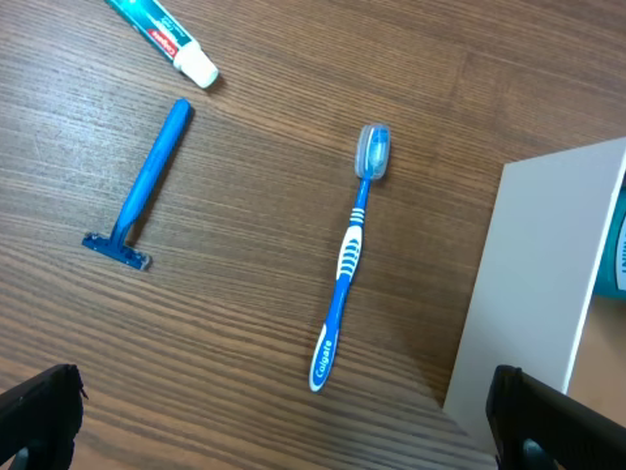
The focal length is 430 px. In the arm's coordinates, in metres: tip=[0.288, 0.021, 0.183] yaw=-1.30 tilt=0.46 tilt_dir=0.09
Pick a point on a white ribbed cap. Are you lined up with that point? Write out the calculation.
White ribbed cap: at (192, 60)
Going straight down, the gripper lands at: (260, 283)
Offset right in the image ≈ -0.046 m
Offset up in the image ≈ 0.142 m
Image right, in the arm's axes = (cos(yaw), sin(yaw)) = (cos(-1.30), sin(-1.30)) = (0.267, -0.964)
Image up, in the arm's axes = (-sin(yaw), cos(yaw)) = (0.964, 0.267)
Move = offset right × image right + offset up × image up = -0.046 × (0.267, -0.964) + 0.142 × (0.964, 0.267) = (0.125, 0.082) m
New position = tip + move = (0.288, 0.021) + (0.125, 0.082) = (0.413, 0.103) m
Length of the move = √(0.125² + 0.082²) = 0.149 m
Lined up (within 0.02 m)? 0.149 ≥ 0.02, so no
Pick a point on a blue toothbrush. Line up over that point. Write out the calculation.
Blue toothbrush: at (374, 137)
Going straight down, the gripper lands at: (260, 283)
Offset right in the image ≈ 0.072 m
Offset up in the image ≈ 0.097 m
Image right, in the arm's axes = (cos(yaw), sin(yaw)) = (cos(-1.30), sin(-1.30)) = (0.267, -0.964)
Image up, in the arm's axes = (-sin(yaw), cos(yaw)) = (0.964, 0.267)
Move = offset right × image right + offset up × image up = 0.072 × (0.267, -0.964) + 0.097 × (0.964, 0.267) = (0.113, -0.044) m
New position = tip + move = (0.288, 0.021) + (0.113, -0.044) = (0.401, -0.023) m
Length of the move = √(0.113² + (-0.044)²) = 0.121 m
Already lined up (within 0.02 m)? 0.121 ≥ 0.02, so no
